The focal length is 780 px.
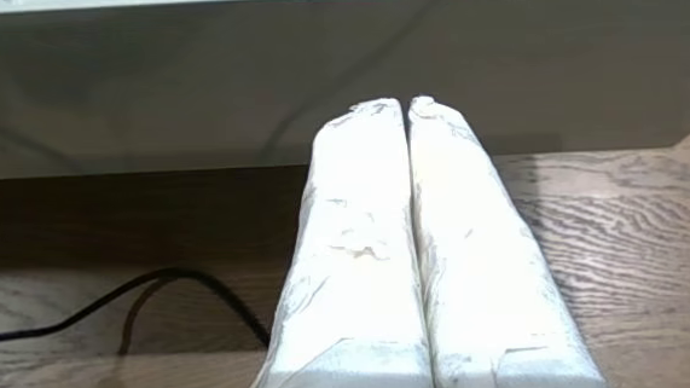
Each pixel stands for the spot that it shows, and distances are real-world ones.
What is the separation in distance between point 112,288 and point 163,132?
464mm

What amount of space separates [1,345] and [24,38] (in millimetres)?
641

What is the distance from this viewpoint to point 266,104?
1.334 feet

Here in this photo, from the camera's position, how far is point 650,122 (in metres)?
0.468

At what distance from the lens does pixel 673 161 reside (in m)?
0.859

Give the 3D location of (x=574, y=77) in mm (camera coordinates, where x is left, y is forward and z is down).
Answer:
(-115, 389, -58)

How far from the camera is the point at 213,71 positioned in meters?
0.359

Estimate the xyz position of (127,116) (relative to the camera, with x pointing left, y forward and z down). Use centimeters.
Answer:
(11.7, 41.5, -4.1)

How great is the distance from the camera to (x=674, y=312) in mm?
826

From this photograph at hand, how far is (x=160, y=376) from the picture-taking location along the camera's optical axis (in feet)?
2.753

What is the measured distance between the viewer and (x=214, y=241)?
34.27 inches

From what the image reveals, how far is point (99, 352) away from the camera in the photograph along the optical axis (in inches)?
33.41

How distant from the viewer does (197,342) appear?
2.776 feet

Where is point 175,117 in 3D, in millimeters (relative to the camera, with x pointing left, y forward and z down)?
(93, 424, -41)

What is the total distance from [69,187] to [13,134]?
468 millimetres

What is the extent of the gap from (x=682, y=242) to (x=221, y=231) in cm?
50.2
